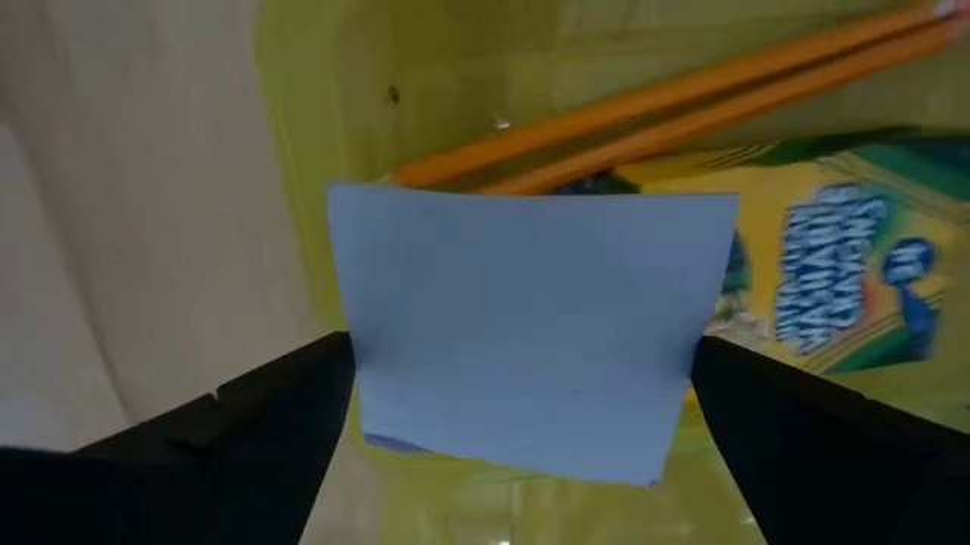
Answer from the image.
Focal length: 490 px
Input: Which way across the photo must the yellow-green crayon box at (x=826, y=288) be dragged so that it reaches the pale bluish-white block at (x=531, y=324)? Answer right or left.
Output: Left
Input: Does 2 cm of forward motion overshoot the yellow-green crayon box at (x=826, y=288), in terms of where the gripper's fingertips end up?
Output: No
